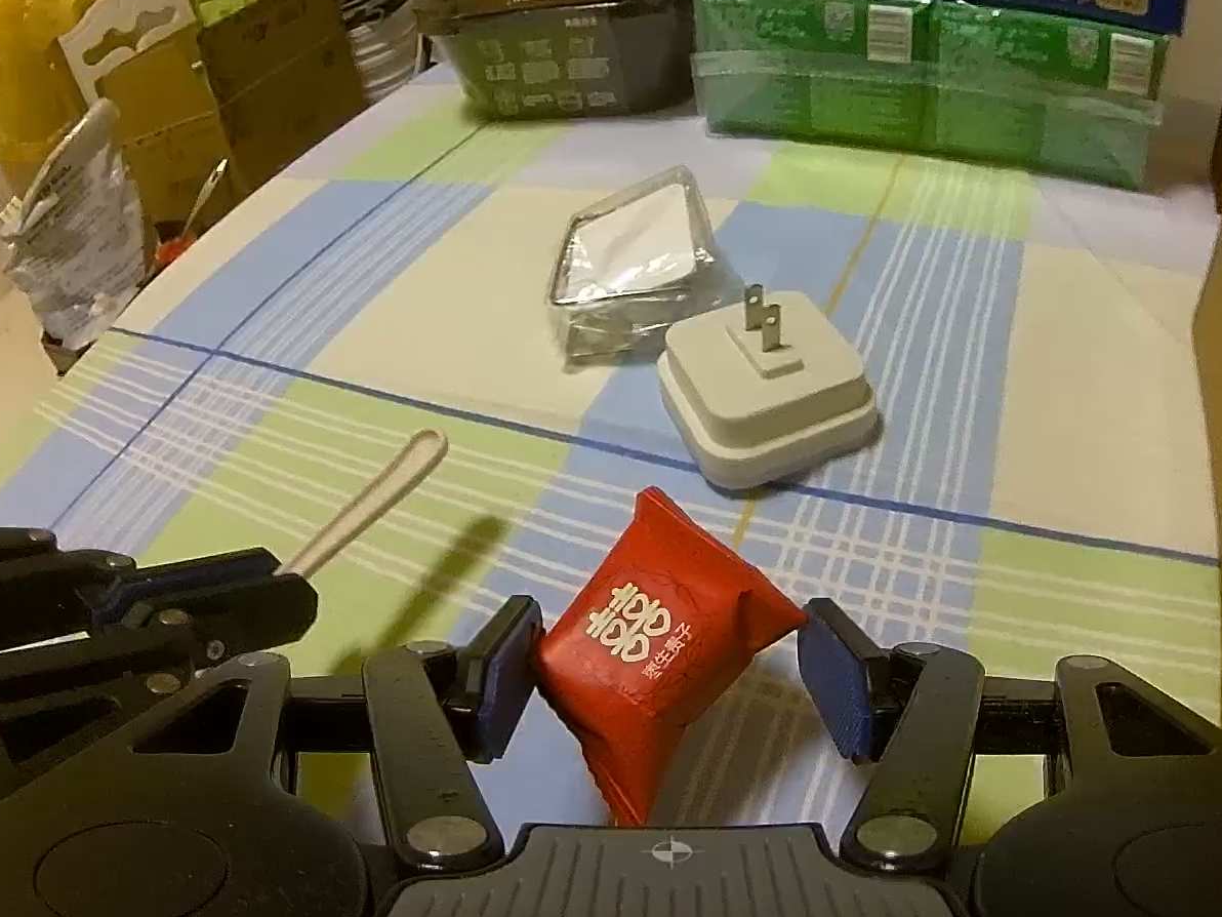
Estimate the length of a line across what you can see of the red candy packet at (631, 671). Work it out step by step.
True span ~ 4.1 cm
Opposite edges: (578, 739), (728, 549)
Span in the image = sqrt((728 - 578)**2 + (739 - 549)**2) = 242 px
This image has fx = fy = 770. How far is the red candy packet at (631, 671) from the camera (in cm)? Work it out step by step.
Distance from the camera = focal length * true span / span in the image = 770 * 4.1 / 242 = 13.0 cm
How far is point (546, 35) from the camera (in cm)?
40.0
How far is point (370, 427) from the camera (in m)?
0.273
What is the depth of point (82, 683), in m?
0.090
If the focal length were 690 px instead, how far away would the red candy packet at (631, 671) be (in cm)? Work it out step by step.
Distance from the camera = focal length * true span / span in the image = 690 * 4.1 / 242 = 11.7 cm
